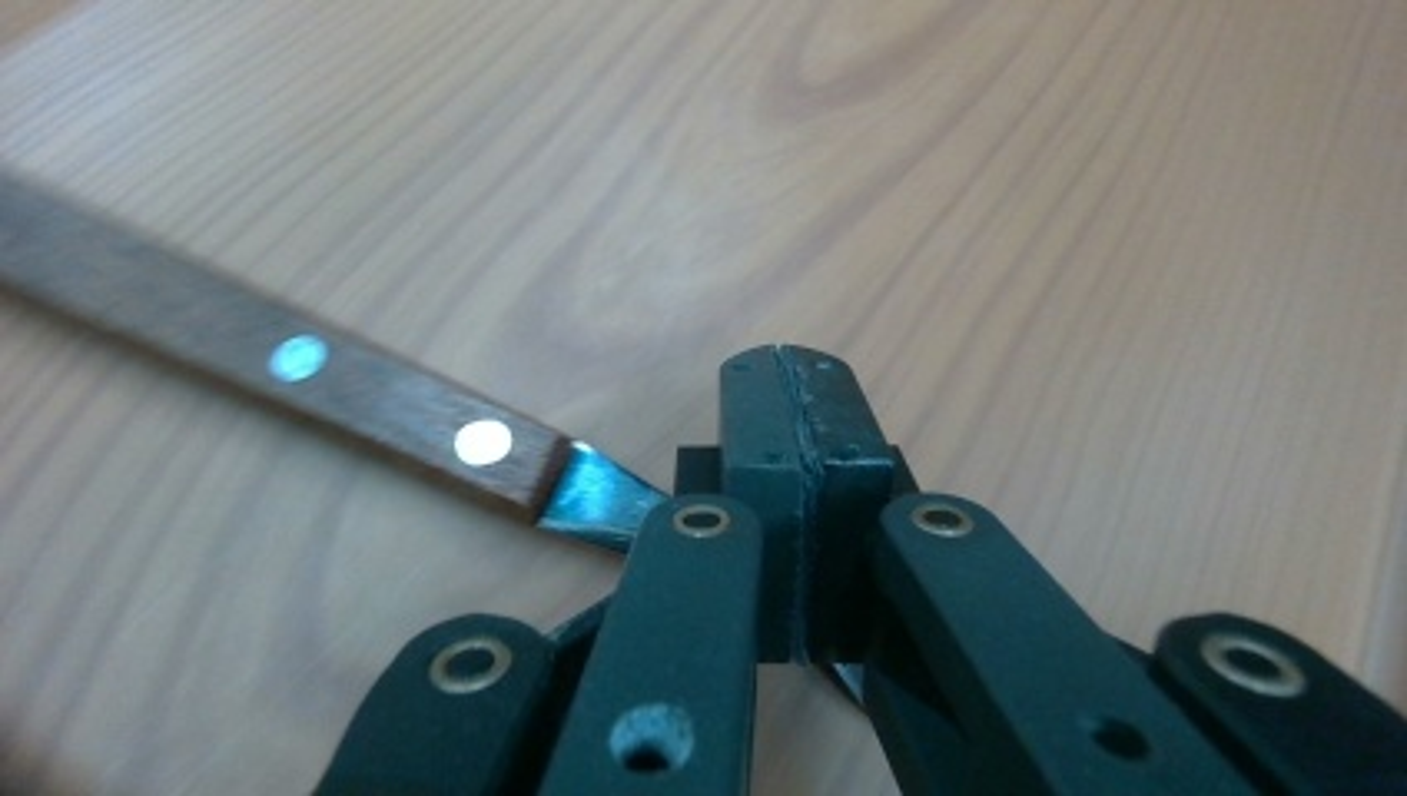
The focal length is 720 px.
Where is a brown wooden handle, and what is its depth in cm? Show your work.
Position in the image: (74, 260)
Opposite edges: (250, 389), (288, 307)
Apparent size = √((288 - 250)² + (389 - 307)²) = 90 px
Real size ≈ 1.3 cm
Distance from the camera = focal length · real size / apparent size = 720 · 1.3 / 90 = 10.4 cm
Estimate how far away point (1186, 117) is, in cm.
16.0
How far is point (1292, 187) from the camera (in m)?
0.158
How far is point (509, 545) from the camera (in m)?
0.104
